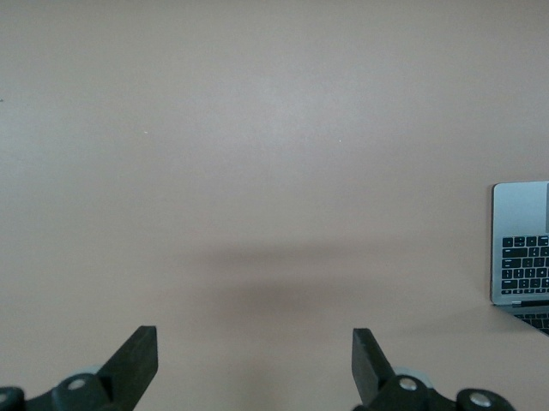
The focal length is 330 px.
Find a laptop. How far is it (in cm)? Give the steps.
Pixel: (519, 287)
Endpoints: (519, 182), (519, 318)
Apparent size = 318 - 182 = 136 px
Real size: about 23.6 cm
Distance = focal length * real size / apparent size = 330 * 23.6 / 136 = 57.3 cm
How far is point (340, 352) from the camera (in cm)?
59.6
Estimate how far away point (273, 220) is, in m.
0.574
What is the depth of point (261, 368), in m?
0.607
